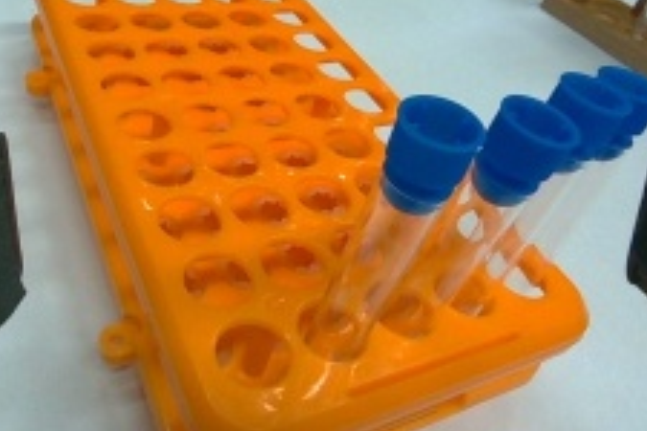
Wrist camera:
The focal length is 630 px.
After a vertical flip (top swapped with bottom), which half of the image would the blue cap seen at (435,139) be in, left or right?
Answer: right
Should a planner that only sees the left half of the picture be able to grasp the blue cap seen at (435,139)?
Answer: no
Which half of the photo should I crop off to keep the part of the orange plastic many-holed tube rack seen at (225,107), left or right?
Answer: right
